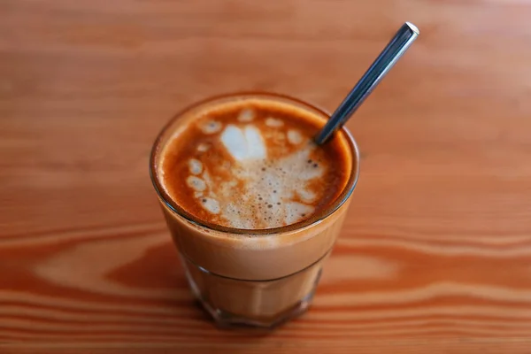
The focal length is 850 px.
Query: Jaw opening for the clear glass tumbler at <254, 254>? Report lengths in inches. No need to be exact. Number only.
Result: 3
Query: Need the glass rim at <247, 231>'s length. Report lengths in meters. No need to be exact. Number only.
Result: 0.09
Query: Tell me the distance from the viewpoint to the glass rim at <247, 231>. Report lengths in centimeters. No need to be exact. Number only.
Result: 33
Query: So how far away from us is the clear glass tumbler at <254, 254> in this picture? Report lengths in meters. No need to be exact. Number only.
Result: 0.34
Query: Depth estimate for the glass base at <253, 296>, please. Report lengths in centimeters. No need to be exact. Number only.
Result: 38
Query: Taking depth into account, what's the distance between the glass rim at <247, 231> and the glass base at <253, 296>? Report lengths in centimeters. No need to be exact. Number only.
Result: 6
